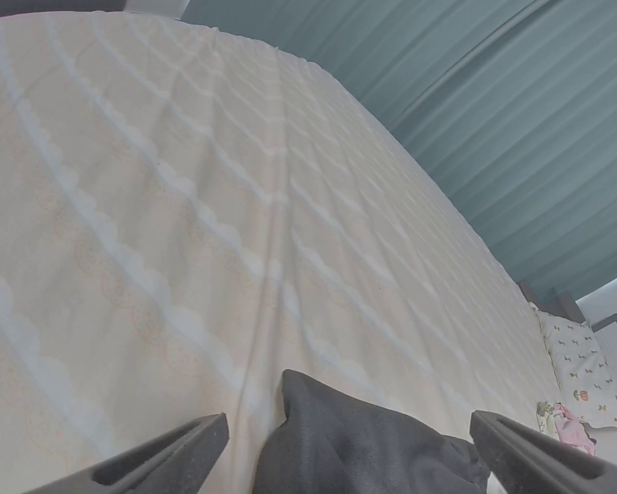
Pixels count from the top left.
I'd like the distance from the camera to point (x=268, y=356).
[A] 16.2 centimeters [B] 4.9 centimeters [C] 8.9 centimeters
[A]
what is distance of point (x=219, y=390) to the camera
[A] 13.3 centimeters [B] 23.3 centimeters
[A]
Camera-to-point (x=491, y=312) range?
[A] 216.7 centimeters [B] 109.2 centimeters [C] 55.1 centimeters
[C]
